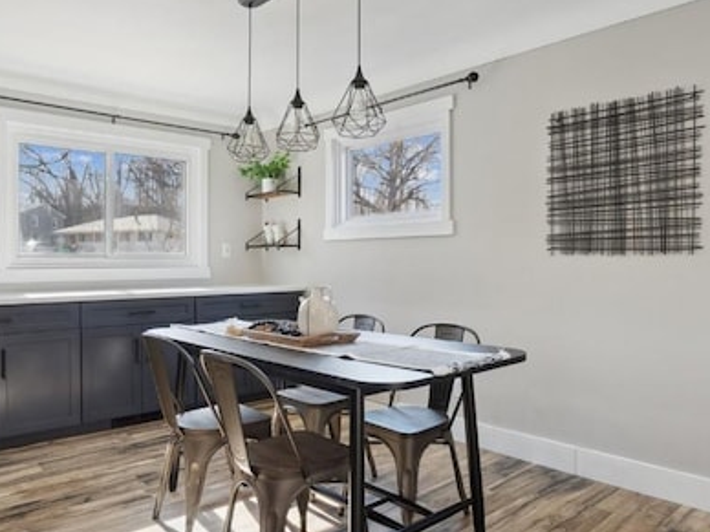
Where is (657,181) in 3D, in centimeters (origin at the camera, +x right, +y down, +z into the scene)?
(145, -40, 276)

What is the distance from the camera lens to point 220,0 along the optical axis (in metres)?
2.98

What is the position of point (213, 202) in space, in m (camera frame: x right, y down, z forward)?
(-1.20, -0.54, 5.03)

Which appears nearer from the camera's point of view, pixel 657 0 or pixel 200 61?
pixel 657 0

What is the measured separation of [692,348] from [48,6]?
11.6 ft

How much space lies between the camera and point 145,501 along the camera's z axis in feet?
8.91

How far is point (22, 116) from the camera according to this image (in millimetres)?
4075

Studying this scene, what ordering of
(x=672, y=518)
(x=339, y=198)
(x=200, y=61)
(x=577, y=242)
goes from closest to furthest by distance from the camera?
1. (x=672, y=518)
2. (x=577, y=242)
3. (x=200, y=61)
4. (x=339, y=198)

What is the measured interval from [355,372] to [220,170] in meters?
3.57

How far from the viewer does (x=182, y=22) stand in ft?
10.6

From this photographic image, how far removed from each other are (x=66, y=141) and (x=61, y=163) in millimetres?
163

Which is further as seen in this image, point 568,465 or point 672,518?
point 568,465

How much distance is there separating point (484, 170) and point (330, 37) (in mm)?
1187

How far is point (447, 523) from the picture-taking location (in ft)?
8.09

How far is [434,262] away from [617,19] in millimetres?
1686

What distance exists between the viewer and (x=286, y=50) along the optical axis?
3.65 m

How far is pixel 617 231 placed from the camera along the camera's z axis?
2.90 m

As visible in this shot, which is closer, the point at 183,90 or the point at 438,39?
the point at 438,39

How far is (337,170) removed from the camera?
456 centimetres

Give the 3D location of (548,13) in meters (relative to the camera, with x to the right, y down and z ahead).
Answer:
(1.01, -1.31, 3.07)

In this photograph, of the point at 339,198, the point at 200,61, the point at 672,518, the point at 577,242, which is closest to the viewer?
the point at 672,518

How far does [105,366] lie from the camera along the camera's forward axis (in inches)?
151

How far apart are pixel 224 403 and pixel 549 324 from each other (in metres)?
1.97
